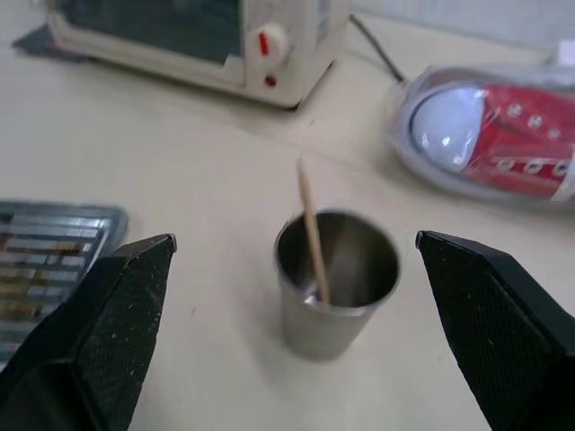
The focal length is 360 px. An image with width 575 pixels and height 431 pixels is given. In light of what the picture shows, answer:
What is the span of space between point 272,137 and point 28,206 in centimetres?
23.5

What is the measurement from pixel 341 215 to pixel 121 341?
0.147 m

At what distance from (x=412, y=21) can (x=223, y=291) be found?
548mm

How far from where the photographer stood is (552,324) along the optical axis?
0.060m

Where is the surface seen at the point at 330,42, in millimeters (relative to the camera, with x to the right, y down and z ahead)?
(54, -195, 403)

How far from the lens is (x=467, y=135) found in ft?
0.942

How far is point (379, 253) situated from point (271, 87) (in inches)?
9.06

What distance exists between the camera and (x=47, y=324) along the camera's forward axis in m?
0.059

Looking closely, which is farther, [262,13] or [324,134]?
[324,134]

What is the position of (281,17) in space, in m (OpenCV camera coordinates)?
(-0.001, -0.174, 0.313)

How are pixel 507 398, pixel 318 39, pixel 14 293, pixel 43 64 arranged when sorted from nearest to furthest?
pixel 507 398 → pixel 14 293 → pixel 318 39 → pixel 43 64

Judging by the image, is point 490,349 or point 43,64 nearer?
point 490,349

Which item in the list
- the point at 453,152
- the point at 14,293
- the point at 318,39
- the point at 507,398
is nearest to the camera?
the point at 507,398

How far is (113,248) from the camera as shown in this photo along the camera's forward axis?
275mm

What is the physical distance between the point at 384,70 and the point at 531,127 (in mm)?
239

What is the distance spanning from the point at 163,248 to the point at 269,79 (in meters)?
0.295

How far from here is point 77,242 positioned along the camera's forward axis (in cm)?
27.7

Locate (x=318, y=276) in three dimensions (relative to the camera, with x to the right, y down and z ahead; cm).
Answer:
(2.0, 3.4, 20.0)

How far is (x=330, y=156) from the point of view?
0.366 metres

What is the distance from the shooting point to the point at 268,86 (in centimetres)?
35.8

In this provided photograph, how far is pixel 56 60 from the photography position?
0.504 metres

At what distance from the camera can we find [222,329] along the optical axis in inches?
9.48

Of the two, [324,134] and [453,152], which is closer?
[453,152]
